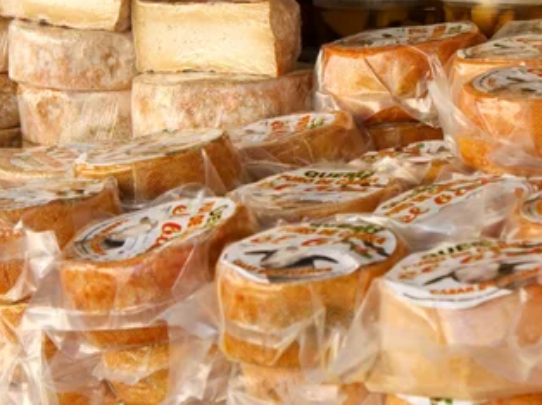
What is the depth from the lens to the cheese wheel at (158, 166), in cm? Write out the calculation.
Opposite edges: (74, 175), (238, 155)
Real size parallel to the image plane ~ 25.2 cm
Apparent size = sqrt((238 - 74)**2 + (175 - 155)**2) = 165 px
Focal length ~ 1510 px
Depth = focal length * real size / apparent size = 1510 * 25.2 / 165 = 230.6 cm
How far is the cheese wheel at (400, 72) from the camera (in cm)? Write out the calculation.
Opposite edges: (326, 43), (478, 43)
Real size parallel to the image plane ~ 26.5 cm
Apparent size = 478 - 326 = 152 px
Depth = focal length * real size / apparent size = 1510 * 26.5 / 152 = 263.3 cm
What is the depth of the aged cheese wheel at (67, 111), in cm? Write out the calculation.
Opposite edges: (19, 114), (131, 114)
Real size parallel to the image plane ~ 22.5 cm
Apparent size = 131 - 19 = 112 px
Depth = focal length * real size / apparent size = 1510 * 22.5 / 112 = 303.3 cm
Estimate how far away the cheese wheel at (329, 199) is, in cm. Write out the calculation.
Opposite edges: (243, 204), (403, 179)
Real size parallel to the image plane ~ 22.8 cm
Apparent size = sqrt((403 - 243)**2 + (204 - 179)**2) = 162 px
Depth = focal length * real size / apparent size = 1510 * 22.8 / 162 = 212.5 cm
